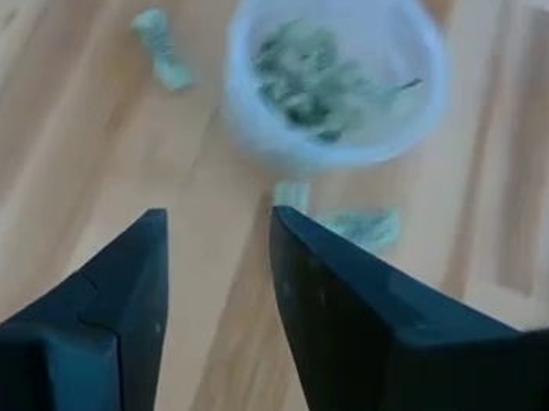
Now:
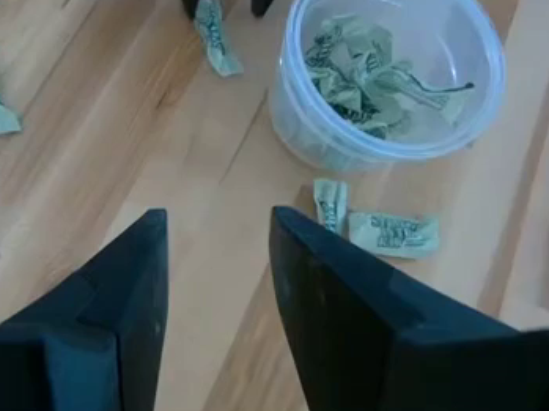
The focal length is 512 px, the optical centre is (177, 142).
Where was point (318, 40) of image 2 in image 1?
[266, 45]
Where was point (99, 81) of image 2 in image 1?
[49, 104]
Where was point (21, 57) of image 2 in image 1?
out of view
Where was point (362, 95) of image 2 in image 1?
[313, 97]
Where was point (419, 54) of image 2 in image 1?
[365, 54]
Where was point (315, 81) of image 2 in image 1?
[266, 86]
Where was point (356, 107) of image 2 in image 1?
[308, 110]
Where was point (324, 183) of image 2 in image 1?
[285, 186]
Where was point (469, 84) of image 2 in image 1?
[416, 80]
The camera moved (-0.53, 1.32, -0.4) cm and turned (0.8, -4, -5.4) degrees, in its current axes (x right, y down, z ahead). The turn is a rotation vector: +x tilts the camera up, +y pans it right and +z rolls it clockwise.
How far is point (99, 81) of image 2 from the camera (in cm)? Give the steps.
Match in image 1: (49, 104)
Lens distortion: small
Without the rotation = (49, 104) rotated by (-0.8, 4, 5.4) degrees = (90, 102)
Disparity in y = 102 - 81 = 21 px
Pixels from centre = 102 - 142 = -40 px
Depth = (focal length × move down - pixels from centre × move ahead) / disparity = (512 × 1.32 - (-40) × (-0.4)) / 21 = (675.84 - 16) / 21 = 659.84 / 21 = 31.4 cm
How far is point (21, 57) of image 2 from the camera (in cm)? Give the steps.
Match in image 1: out of view, so can't triangulate
Depth ≈ 30.8 cm
